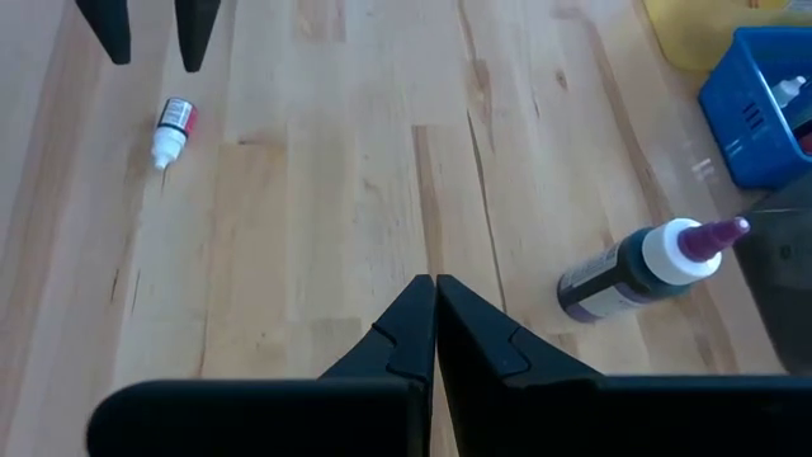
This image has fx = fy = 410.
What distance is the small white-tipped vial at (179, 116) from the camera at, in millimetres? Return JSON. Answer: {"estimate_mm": 267}
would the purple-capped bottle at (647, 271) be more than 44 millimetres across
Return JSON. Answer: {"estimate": false}
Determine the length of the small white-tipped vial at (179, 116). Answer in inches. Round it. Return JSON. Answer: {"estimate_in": 2}
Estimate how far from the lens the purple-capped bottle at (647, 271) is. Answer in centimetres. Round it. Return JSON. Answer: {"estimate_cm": 19}
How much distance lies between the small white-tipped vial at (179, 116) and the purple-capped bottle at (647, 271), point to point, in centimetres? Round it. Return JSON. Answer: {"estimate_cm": 28}
